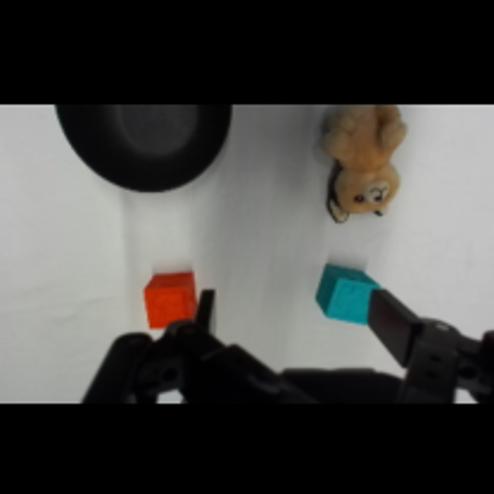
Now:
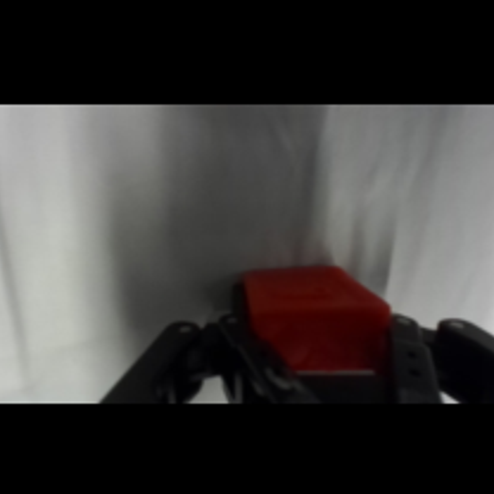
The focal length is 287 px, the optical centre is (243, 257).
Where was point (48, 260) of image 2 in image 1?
[89, 267]
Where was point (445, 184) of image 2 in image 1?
[237, 246]
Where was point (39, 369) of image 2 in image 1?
[83, 307]
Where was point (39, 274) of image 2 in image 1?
[85, 271]
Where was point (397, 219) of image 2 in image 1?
[220, 258]
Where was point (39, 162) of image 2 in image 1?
[88, 234]
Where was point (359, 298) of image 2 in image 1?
[184, 287]
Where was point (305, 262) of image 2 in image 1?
[184, 273]
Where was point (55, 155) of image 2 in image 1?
[93, 232]
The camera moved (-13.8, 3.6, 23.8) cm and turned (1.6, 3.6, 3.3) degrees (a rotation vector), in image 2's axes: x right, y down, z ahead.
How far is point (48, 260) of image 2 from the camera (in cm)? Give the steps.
Same point in image 1: (89, 267)
Lens distortion: small
Without the rotation = (89, 267) rotated by (-1.6, -3.6, -3.3) degrees = (66, 285)
Parallax in y = 285 − 260 = 25 px
Pixels from centre = 285 − 257 = 28 px
Depth = (focal length × move down − pixels from centre × move ahead) / parallax = (287 × 3.6 − 28 × 23.8) / 25 = (1033.2 − 666.4) / 25 = 366.8 / 25 = 14.7 cm
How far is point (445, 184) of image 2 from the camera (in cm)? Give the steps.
Same point in image 1: (237, 246)
Lens distortion: small
Without the rotation = (237, 246) rotated by (-1.6, -3.6, -3.3) degrees = (219, 255)
Parallax in x = 219 − 445 = -226 px
Pixels from centre = 219 − 243 = -24 px
Depth = (focal length × move right − pixels from centre × move ahead) / parallax = (287 × (-13.8) − (-24) × 23.8) / (-226) = (-3960.6 − (-571.2)) / (-226) = -3389.4 / (-226) = 15.0 cm
